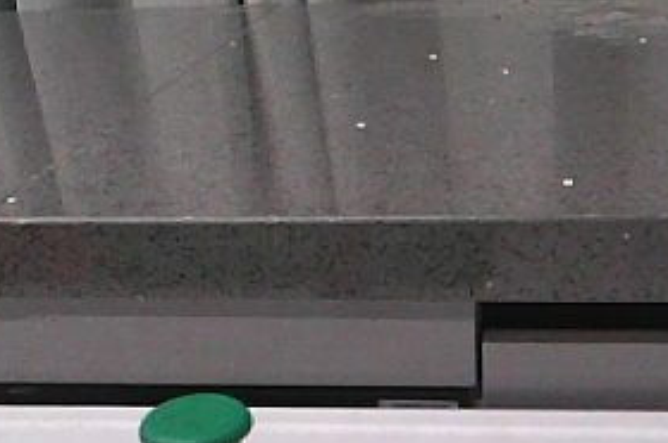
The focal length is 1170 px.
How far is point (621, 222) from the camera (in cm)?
50.1
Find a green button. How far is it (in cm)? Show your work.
Pixel: (199, 427)
Endpoints: (141, 427), (249, 427)
Apparent size = 249 - 141 = 108 px
Physical size: about 3.6 cm
Depth = focal length * physical size / apparent size = 1170 * 3.6 / 108 = 39.0 cm
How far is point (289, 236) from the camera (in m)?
0.523
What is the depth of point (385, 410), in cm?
56.5
